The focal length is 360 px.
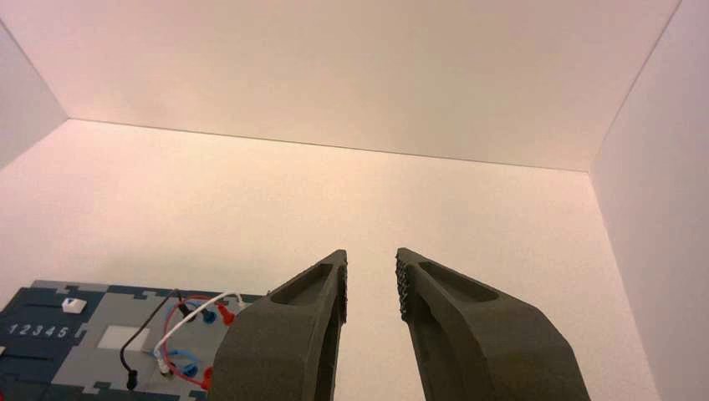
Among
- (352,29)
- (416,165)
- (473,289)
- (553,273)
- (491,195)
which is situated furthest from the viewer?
(416,165)

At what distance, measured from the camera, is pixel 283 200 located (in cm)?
61.7

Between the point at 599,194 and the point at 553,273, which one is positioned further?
the point at 599,194

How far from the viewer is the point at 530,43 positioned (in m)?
0.51

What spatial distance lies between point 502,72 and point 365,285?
0.38m

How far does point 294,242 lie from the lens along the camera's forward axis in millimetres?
554

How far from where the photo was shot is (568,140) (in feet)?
1.96

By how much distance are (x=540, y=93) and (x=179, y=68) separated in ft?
2.09

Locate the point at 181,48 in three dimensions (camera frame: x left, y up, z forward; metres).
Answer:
(0.302, 0.279, 0.636)

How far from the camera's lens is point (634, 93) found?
0.52 metres

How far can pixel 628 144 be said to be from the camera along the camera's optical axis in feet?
1.69

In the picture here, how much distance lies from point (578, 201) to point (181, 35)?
73.5cm

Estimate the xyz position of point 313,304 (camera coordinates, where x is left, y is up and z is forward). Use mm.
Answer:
(9, -25, 87)

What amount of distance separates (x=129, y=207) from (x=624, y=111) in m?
0.82

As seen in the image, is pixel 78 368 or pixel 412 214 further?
pixel 412 214

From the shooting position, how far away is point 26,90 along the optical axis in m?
0.74

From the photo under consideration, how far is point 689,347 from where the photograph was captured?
1.205ft

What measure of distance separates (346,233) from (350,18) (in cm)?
32.9

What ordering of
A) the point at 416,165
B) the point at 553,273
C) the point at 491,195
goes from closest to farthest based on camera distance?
the point at 553,273 < the point at 491,195 < the point at 416,165

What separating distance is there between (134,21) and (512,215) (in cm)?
72.8

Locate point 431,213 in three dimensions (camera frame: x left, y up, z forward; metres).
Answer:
(-0.134, -0.018, 0.582)

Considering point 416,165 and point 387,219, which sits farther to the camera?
point 416,165

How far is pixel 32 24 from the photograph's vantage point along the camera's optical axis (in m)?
0.67
